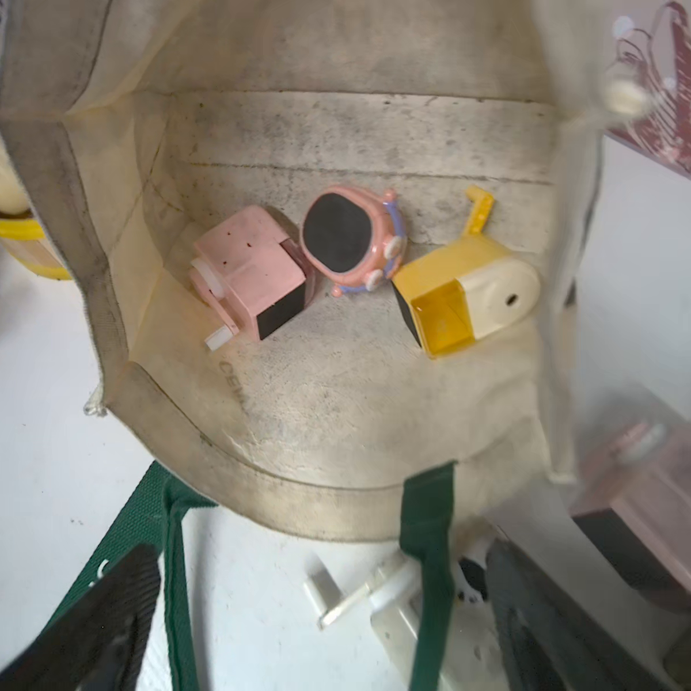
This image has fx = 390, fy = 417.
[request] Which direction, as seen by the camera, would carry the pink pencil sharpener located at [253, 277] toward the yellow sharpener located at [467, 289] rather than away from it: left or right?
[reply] right
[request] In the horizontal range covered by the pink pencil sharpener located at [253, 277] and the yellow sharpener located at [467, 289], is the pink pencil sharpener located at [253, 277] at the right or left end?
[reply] left
